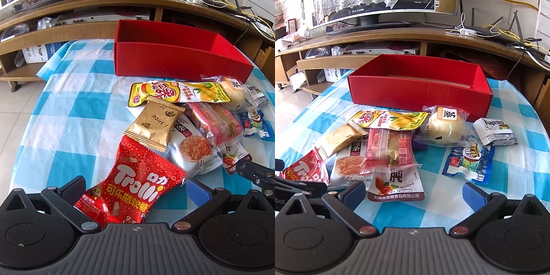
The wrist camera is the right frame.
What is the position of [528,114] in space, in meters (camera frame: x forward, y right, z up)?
(0.324, 0.298, 0.064)

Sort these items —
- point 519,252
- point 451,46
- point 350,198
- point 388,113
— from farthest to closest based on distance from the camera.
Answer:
1. point 451,46
2. point 388,113
3. point 350,198
4. point 519,252

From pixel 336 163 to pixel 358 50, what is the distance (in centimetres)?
50.9

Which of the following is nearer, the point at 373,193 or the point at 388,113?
the point at 373,193

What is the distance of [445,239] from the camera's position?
0.161 feet

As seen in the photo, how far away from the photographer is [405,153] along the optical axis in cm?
18.7

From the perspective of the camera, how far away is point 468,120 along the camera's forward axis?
29.8 centimetres

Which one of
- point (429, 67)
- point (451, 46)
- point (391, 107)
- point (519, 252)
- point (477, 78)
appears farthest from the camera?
point (451, 46)

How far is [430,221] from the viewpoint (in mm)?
170

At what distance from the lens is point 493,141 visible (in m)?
0.240

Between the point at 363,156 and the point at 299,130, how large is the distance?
0.625ft

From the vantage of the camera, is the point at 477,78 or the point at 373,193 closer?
the point at 373,193

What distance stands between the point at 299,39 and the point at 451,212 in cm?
131.1

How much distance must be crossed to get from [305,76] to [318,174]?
2.782 ft

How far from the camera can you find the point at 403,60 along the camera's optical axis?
0.418m

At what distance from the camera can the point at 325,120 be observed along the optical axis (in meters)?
0.296

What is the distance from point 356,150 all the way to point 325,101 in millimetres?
221

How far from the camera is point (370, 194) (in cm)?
17.1

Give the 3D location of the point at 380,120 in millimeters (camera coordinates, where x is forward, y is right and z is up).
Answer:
(248, -51, 27)

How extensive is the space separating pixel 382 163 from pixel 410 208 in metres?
0.066

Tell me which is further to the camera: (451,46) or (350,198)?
(451,46)

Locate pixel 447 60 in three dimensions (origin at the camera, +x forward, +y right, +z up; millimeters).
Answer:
(390, 94, 213)

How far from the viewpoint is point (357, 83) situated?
11.68 inches
